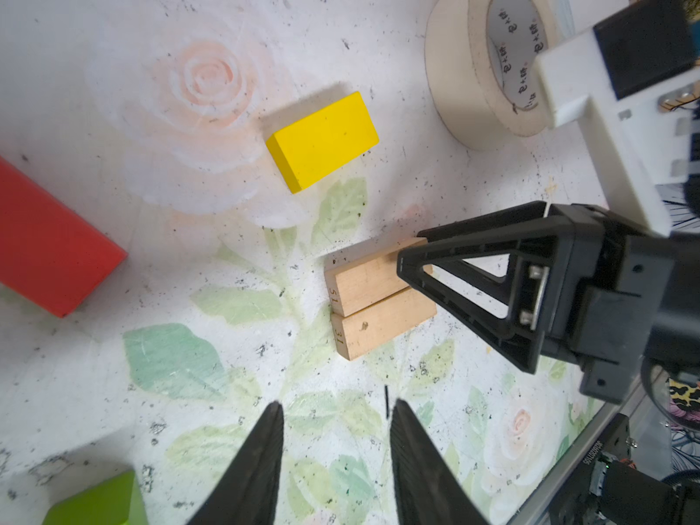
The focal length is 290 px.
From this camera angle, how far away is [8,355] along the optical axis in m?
0.109

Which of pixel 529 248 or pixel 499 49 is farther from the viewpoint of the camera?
pixel 499 49

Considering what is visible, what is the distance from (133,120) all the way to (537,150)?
0.334 meters

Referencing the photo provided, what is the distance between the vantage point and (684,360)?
13.5 centimetres

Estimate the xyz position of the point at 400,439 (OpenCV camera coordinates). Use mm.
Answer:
(13, 45, 83)

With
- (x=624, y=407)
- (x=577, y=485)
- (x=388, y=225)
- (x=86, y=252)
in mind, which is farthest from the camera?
(x=624, y=407)

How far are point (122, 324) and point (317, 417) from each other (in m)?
0.115

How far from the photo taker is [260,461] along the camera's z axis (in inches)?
2.77

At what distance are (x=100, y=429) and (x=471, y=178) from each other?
0.276 metres

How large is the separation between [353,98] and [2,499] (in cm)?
22.7

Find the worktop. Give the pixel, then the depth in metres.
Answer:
[43,363], 0.114 metres

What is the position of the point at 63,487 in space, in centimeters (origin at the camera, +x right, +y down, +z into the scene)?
(-11.8, 8.7, 12.0)

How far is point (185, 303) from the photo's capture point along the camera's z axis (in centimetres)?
14.0

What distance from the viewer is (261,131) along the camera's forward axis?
0.508ft

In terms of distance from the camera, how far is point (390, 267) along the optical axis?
7.34 inches

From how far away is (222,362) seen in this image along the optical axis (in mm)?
150

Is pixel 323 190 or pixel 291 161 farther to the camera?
pixel 323 190

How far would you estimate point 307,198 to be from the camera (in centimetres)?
17.1
